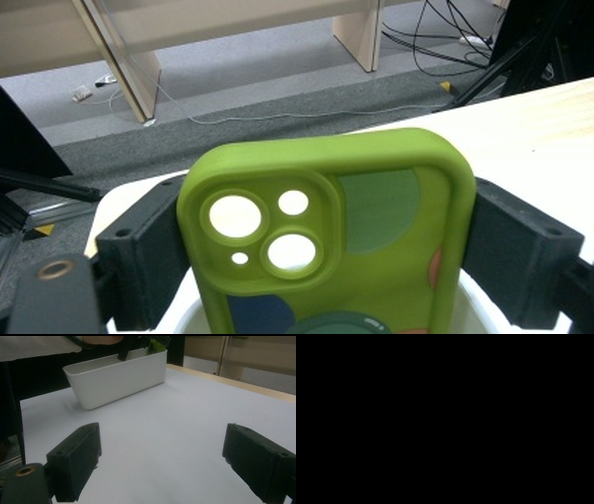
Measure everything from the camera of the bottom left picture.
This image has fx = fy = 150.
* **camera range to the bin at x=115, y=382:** 37 cm
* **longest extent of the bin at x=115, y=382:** 26 cm
